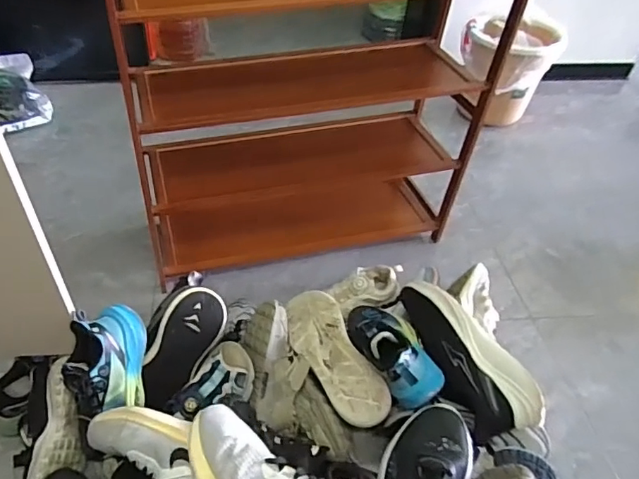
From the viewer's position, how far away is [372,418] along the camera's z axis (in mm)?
827

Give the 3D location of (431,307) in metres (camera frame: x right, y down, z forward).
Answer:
(0.184, 0.115, 0.886)

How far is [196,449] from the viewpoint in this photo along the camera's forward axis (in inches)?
18.98

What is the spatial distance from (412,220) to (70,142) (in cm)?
98.9

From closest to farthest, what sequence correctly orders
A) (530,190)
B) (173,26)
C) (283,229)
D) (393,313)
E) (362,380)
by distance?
(362,380)
(393,313)
(283,229)
(530,190)
(173,26)

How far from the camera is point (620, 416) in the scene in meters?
0.98

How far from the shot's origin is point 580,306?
1139 mm

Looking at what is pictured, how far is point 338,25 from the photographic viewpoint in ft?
6.58

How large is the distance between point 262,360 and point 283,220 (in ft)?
1.72

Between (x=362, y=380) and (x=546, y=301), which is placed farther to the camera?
(x=546, y=301)

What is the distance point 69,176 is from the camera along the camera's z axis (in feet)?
4.30

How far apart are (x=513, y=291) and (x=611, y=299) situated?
0.19 metres

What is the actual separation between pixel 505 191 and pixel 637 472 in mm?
721

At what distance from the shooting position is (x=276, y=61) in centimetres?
102.4

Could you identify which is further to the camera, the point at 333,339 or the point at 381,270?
the point at 381,270

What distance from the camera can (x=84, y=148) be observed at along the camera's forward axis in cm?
138.4

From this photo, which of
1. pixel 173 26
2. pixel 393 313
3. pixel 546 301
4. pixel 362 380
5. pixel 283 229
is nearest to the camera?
pixel 362 380

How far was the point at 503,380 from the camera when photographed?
0.80 metres

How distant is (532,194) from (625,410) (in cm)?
60.0

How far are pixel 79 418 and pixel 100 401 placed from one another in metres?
0.06

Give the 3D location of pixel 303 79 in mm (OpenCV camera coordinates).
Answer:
(-36, -330, 1051)

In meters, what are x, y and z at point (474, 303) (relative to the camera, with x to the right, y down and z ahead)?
(0.296, 0.125, 1.037)

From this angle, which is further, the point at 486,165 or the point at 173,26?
the point at 173,26
